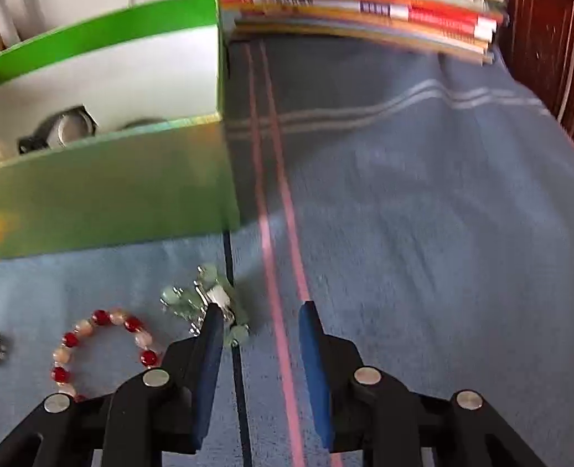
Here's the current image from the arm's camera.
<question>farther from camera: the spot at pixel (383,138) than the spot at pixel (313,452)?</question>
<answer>yep</answer>
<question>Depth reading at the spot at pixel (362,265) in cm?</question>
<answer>16.7</answer>
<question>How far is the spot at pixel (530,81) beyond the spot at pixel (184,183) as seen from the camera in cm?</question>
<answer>39.8</answer>
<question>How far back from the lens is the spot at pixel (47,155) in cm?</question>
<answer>11.2</answer>
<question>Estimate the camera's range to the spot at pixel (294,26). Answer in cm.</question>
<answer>28.6</answer>
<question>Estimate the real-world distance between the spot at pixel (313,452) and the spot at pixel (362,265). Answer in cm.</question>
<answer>9.2</answer>
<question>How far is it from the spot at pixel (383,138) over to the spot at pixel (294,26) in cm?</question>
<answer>16.3</answer>
